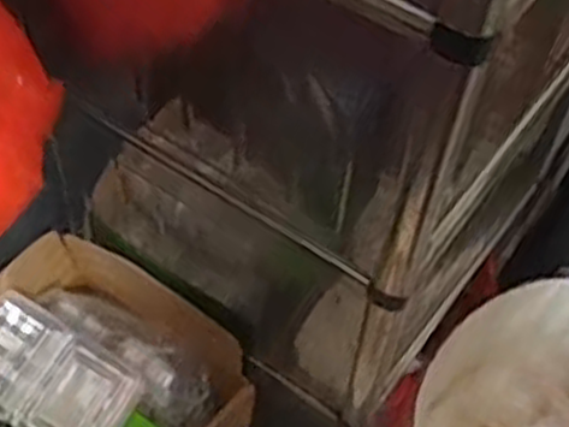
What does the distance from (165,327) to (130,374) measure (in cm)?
8.4

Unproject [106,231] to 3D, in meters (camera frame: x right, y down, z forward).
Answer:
(-0.194, 0.020, 1.027)

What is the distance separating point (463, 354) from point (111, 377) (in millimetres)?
583

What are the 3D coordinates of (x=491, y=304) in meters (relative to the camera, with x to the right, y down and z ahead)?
(0.273, 0.122, 1.297)

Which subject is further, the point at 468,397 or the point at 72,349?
the point at 468,397

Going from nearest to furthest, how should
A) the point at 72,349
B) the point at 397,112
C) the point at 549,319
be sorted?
the point at 397,112 < the point at 72,349 < the point at 549,319

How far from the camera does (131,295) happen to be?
1.072m

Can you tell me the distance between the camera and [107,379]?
3.190ft

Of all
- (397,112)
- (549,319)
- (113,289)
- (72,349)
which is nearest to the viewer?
(397,112)

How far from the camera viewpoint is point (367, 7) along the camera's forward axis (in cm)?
53.7

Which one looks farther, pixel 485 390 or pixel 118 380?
pixel 485 390

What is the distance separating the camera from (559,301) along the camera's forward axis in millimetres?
1281

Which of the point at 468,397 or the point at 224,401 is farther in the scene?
the point at 468,397

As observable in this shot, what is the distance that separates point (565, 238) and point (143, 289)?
0.789 metres

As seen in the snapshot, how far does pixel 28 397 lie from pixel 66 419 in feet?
0.149

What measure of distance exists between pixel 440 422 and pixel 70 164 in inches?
30.22

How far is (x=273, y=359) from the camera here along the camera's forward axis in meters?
1.007

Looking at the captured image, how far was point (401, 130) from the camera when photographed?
68.8 centimetres

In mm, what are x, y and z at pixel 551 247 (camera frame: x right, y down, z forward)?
(419, 54, 1552)

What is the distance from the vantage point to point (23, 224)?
3.315 ft

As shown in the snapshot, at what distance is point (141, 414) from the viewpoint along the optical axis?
99.4 cm

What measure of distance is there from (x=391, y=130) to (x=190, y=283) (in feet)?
1.213

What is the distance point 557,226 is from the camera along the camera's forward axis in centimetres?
155.8
